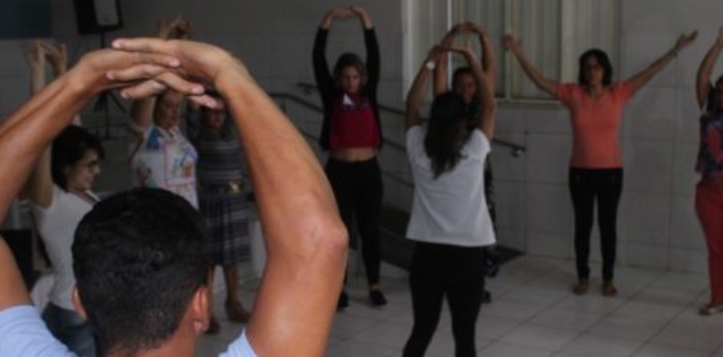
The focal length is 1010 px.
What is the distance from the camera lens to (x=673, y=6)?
21.4ft

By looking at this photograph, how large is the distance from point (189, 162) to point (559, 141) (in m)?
2.95

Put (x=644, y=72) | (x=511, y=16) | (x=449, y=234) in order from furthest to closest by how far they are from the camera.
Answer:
(x=511, y=16) > (x=644, y=72) > (x=449, y=234)

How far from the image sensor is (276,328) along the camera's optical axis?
1.22 meters

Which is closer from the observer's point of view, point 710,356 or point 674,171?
point 710,356

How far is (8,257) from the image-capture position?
153 centimetres

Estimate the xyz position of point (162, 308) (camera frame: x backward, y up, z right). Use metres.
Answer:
(-1.33, -0.17, -0.26)

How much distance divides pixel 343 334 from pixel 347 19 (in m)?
3.02

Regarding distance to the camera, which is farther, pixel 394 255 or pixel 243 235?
pixel 394 255

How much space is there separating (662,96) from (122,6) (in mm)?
4969

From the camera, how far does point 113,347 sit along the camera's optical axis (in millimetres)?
1329

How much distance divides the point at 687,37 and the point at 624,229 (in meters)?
1.47

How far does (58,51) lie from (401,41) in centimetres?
422

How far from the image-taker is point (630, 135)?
6.85 meters

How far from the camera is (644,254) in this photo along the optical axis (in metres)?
6.98

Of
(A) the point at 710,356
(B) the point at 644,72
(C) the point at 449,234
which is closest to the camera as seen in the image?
(C) the point at 449,234

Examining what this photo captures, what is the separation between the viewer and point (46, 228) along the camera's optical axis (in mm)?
3750

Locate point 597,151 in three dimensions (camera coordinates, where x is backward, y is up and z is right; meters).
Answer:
(-6.28, 0.17, 1.48)

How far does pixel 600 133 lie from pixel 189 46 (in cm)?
521

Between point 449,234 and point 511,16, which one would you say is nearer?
point 449,234

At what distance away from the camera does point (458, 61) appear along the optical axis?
7.40 meters

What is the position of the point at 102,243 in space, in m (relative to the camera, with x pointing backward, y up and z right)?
(-1.34, -0.09, -0.34)

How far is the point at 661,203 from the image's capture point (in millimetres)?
6825
